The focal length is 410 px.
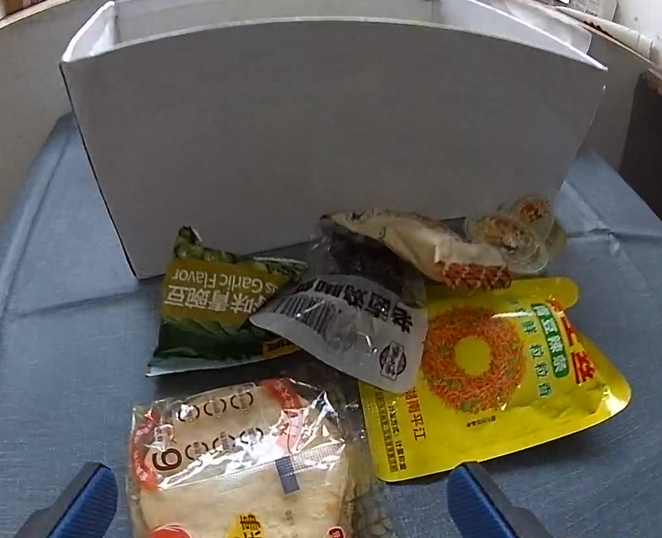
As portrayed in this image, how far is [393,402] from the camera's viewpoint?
0.503ft

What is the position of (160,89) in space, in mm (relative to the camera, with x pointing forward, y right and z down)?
(130, -59, -69)

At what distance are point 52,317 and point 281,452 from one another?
14.2cm

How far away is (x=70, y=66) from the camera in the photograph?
0.11 m

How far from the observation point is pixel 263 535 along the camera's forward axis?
10.4 cm

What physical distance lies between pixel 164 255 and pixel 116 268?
35mm

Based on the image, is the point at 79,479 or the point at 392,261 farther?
the point at 392,261

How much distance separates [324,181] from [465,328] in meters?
0.09

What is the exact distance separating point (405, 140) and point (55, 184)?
250 millimetres

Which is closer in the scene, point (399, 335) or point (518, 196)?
point (399, 335)

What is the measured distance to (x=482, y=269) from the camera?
160 millimetres

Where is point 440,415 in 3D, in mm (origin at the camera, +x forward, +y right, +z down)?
(149, 45, 56)

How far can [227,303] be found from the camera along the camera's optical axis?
0.15m

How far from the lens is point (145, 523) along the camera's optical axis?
10.5cm

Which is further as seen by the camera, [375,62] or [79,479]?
[375,62]

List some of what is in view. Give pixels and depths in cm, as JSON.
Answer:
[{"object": "blue cloth", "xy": [43, 289], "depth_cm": 18.3}, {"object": "bread pack", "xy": [253, 499], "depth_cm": 11.1}, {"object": "white box", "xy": [332, 111], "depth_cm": 16.4}]

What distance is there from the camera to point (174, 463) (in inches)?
4.60

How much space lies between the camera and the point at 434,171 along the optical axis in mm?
210
